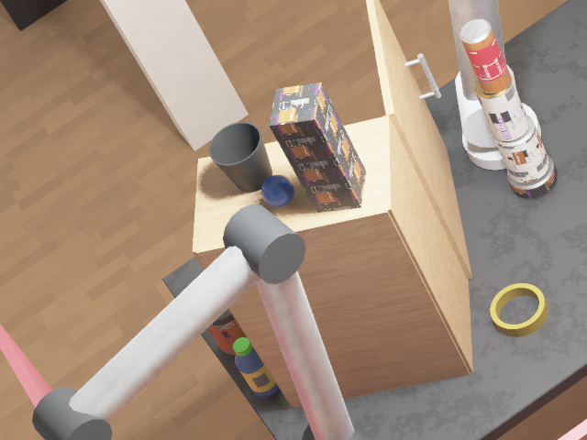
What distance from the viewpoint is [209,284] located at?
285.3cm

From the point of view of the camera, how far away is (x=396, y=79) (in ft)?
10.731

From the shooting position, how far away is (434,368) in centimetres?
331.2

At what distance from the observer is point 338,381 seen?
10.976ft

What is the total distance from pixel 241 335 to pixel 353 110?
1.606 m

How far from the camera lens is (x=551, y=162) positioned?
350.2cm

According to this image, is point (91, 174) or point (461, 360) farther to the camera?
point (91, 174)

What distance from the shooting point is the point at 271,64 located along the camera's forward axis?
17.069 feet

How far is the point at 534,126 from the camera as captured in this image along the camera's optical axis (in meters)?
3.421

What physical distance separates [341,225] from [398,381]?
42.6cm

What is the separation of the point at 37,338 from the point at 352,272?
192.9cm

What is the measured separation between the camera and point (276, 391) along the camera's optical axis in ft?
11.300

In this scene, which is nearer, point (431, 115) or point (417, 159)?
point (417, 159)

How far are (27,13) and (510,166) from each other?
2.480m

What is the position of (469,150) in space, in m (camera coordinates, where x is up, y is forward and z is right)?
(0.125, 3.587, 0.317)

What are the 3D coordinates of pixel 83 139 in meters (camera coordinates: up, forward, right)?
(0.213, 5.277, -0.556)

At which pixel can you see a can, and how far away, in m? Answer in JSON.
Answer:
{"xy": [525, 156], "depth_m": 3.433}

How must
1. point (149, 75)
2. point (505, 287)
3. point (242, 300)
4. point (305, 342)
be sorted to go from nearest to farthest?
1. point (305, 342)
2. point (242, 300)
3. point (505, 287)
4. point (149, 75)
